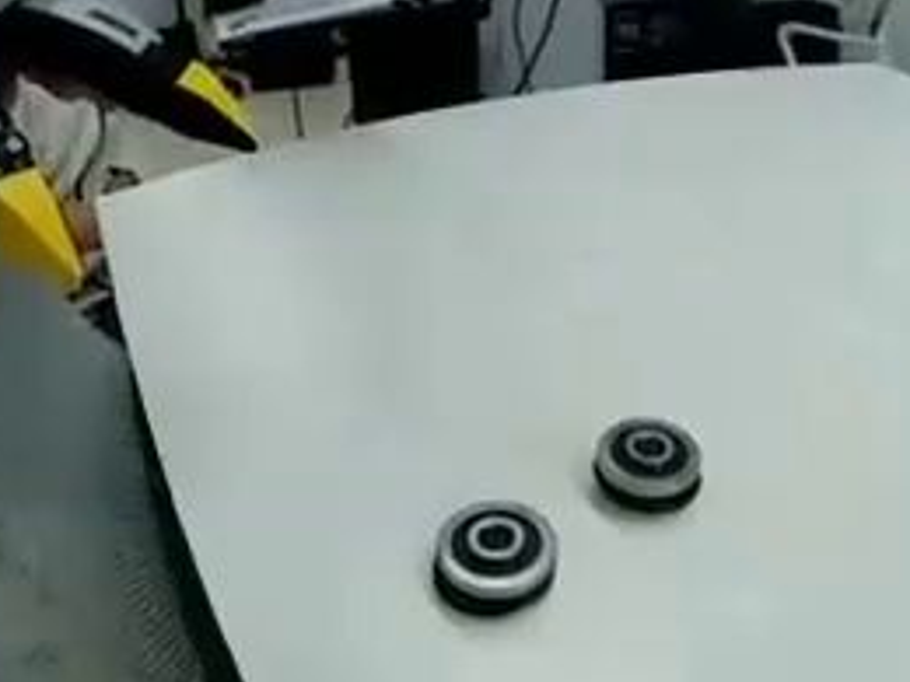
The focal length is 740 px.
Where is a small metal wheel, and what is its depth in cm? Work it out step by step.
Pixel: (495, 550)
Edges: (435, 557), (554, 557)
Size in the image = 554 - 435 = 119 px
Physical size: about 4.1 cm
Depth = focal length * physical size / size in the image = 740 * 4.1 / 119 = 25.5 cm
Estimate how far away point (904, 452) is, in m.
0.307
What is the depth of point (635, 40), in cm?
215.4
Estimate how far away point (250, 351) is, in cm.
38.6
